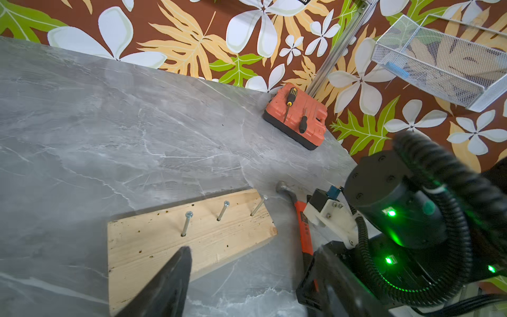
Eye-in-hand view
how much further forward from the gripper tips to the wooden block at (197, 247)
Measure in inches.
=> 3.2 in.
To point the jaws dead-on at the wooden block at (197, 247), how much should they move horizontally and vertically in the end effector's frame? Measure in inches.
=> Left by 2.6 in; down by 3.8 in.
